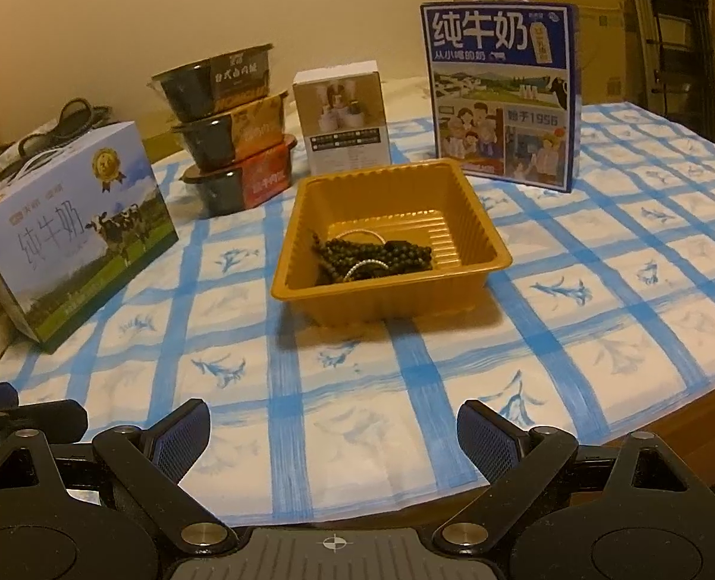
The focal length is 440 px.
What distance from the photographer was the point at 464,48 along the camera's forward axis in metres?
0.57

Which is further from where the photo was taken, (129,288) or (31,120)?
(31,120)

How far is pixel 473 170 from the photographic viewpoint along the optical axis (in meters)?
0.68

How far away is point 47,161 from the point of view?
1.547 ft

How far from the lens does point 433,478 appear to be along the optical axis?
0.29 m

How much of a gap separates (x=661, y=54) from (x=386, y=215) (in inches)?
59.81

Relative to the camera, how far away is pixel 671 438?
0.30 metres

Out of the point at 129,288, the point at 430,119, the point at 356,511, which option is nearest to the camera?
the point at 356,511

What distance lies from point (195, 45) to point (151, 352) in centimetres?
117.6

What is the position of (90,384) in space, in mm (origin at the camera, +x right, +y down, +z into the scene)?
(-284, 100, 406)

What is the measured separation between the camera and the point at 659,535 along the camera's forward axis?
0.156 ft

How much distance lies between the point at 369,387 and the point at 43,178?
1.474 feet

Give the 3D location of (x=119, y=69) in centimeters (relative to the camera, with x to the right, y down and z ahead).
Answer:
(-76.4, -72.8, 117.1)

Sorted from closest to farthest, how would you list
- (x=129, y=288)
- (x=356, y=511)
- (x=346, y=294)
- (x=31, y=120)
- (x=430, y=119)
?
(x=356, y=511) → (x=346, y=294) → (x=129, y=288) → (x=430, y=119) → (x=31, y=120)

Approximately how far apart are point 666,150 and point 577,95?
37.2 centimetres

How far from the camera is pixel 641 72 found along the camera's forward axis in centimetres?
128.6

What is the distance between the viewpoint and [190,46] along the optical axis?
1192 mm

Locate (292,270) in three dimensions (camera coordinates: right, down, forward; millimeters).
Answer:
(-63, -19, 425)

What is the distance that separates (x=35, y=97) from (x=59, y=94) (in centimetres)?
10.0

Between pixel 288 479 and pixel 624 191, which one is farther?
pixel 624 191

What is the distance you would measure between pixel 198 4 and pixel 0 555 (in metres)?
1.50

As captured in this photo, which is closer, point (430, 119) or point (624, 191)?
point (624, 191)

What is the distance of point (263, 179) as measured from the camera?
0.70 metres
